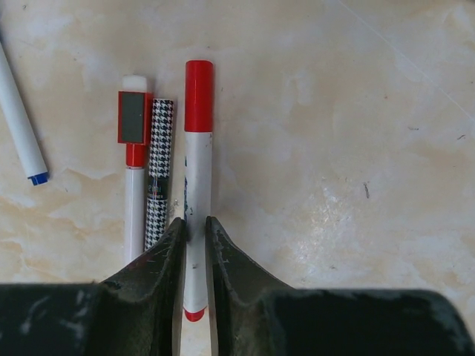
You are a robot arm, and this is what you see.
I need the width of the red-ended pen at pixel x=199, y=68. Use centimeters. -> Around 1.2cm.
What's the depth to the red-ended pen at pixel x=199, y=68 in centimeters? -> Around 13.8cm.
